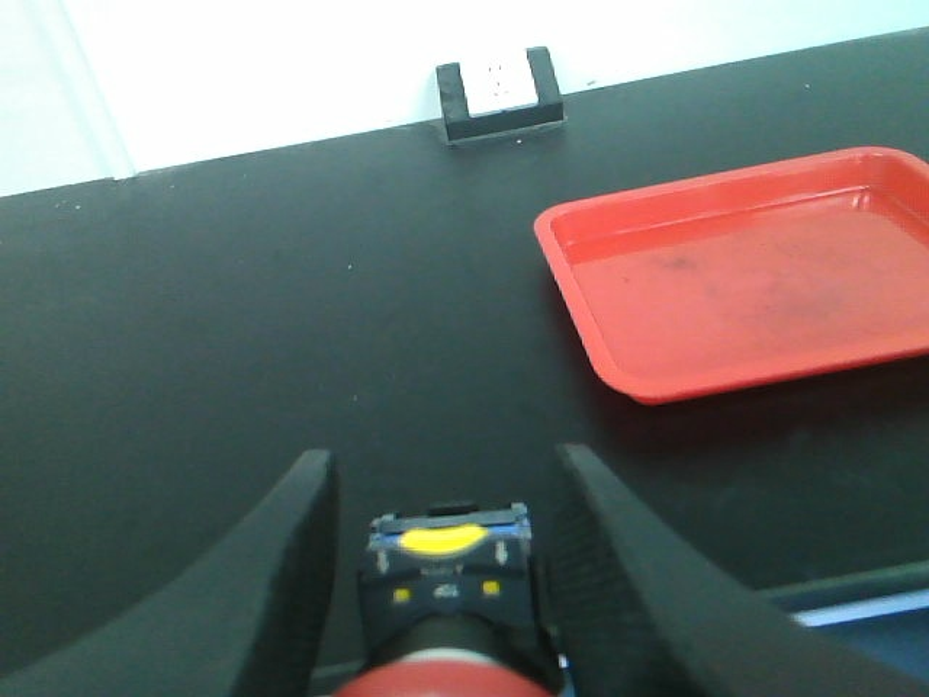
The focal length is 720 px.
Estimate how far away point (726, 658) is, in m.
0.064
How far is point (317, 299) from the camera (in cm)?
63.6
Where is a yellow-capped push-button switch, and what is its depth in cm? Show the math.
Pixel: (421, 540)
Edge pixels: (399, 545), (483, 537)
Size in pixels = √((483 − 399)² + (545 − 537)²) = 84 px
Actual size ≈ 1.3 cm
Depth = focal length × actual size ÷ size in pixels = 720 × 1.3 ÷ 84 = 11.1 cm
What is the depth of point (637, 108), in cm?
87.7
